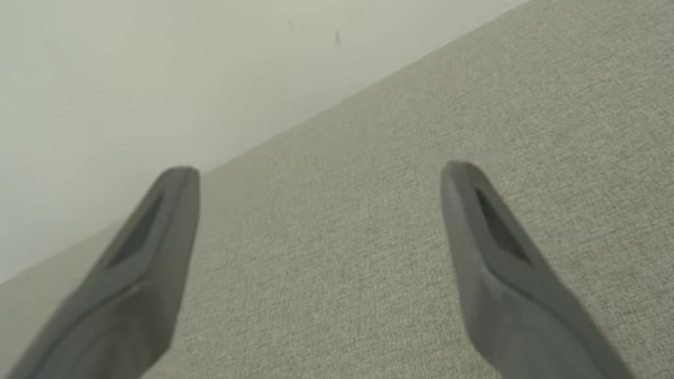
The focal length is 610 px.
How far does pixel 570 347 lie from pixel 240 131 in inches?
25.15

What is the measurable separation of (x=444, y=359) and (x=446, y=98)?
0.190 metres

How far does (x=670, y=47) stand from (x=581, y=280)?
14.2 centimetres

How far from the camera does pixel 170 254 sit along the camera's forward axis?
0.094 m

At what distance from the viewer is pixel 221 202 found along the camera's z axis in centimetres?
44.5

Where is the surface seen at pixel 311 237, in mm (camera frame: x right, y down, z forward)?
(-14, 26, 336)

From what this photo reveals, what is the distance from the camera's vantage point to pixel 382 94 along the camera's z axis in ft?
1.445

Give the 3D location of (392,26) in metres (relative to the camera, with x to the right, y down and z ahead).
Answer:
(0.057, -0.167, 0.611)

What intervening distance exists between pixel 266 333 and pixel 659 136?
0.649 feet

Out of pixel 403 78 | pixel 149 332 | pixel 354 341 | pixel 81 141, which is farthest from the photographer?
pixel 81 141

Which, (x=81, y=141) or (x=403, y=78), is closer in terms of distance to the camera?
(x=403, y=78)

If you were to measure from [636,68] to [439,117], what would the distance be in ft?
0.365

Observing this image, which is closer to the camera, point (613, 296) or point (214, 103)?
point (613, 296)

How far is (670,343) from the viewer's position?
7.40 inches

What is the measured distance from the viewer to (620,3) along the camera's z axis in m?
0.350

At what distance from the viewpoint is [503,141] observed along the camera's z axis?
30.4 centimetres

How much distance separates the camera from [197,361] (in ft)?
1.023

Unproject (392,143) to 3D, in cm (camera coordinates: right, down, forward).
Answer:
(3.4, -2.9, 36.8)

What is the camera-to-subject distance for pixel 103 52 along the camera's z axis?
2.125 feet

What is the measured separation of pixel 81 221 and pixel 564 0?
2.084 ft

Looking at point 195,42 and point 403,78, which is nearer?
point 403,78

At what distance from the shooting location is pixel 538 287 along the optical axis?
0.082 m

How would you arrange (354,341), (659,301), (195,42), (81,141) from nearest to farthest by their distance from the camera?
(659,301)
(354,341)
(195,42)
(81,141)
